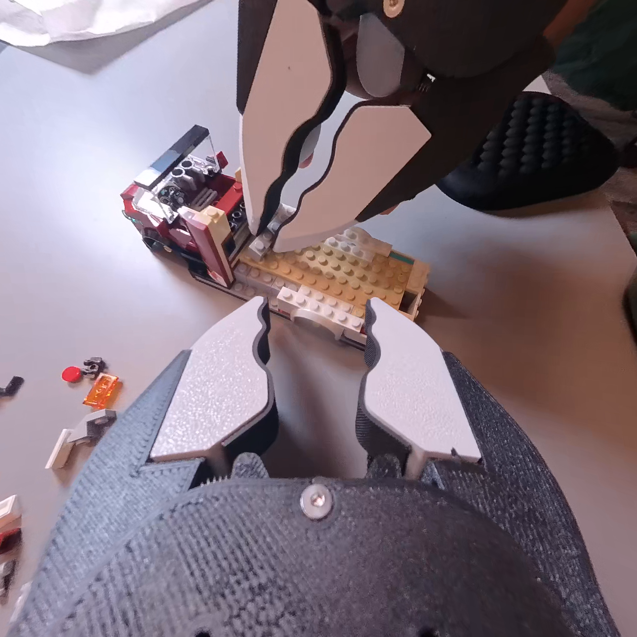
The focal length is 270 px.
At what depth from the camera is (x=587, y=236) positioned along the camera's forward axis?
0.716 feet

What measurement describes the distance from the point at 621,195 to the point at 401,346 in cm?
222.1

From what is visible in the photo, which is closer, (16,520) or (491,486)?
(491,486)

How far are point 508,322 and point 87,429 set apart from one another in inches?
9.65

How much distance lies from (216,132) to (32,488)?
266 millimetres

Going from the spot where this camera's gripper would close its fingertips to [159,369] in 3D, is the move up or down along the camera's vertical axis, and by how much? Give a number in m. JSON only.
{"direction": "down", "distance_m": 0.037}

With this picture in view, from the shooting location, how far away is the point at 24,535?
11.2 cm

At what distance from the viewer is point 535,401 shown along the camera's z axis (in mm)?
157

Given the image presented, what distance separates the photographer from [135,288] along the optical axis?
0.539ft

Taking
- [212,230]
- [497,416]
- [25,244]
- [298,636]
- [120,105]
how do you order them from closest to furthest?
[298,636]
[497,416]
[212,230]
[25,244]
[120,105]

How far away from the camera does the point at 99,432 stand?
0.428 feet

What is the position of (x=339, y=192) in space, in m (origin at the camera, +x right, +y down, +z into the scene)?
(0.009, -0.054, 0.114)

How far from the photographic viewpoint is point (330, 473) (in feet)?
0.43

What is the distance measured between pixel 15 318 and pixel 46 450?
3.10 inches

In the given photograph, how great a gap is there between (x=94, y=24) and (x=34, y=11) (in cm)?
4.7

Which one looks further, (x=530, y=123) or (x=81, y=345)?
(x=530, y=123)

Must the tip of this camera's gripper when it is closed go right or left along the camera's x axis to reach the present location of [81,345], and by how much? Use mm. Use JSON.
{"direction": "left", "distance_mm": 130}

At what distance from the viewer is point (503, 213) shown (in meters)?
0.22

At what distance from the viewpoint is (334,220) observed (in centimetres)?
12.2

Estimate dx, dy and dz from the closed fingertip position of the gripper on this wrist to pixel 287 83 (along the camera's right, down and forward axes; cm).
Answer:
(-1.1, -7.6, -4.7)

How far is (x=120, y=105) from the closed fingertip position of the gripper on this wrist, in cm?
26.7

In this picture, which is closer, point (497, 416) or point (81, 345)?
point (497, 416)

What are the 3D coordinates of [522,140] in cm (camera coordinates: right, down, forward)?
(17.6, -15.4, 23.1)

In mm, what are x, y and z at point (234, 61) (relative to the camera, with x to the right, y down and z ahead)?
(-88, -271, 282)

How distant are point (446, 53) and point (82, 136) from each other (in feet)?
0.90

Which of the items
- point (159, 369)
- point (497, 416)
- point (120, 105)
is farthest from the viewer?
point (120, 105)

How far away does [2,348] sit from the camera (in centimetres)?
14.3
